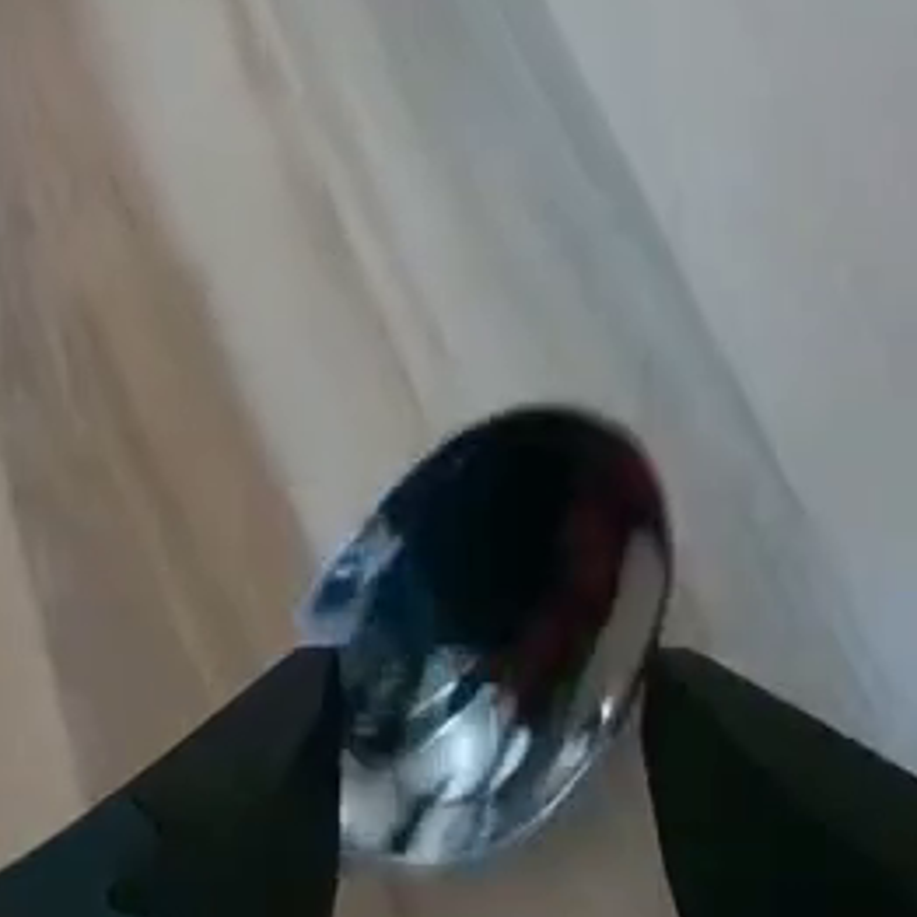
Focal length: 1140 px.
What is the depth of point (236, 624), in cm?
12.2
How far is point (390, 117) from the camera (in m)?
0.132
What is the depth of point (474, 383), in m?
0.122
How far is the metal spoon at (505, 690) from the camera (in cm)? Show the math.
Actual size ≈ 3.5 cm
Edge pixels: (458, 440), (533, 832)
Size in pixels = sqrt((533 - 458)^2 + (832 - 440)^2) = 399 px
Depth = focal length * actual size / size in pixels = 1140 * 3.5 / 399 = 10.0 cm
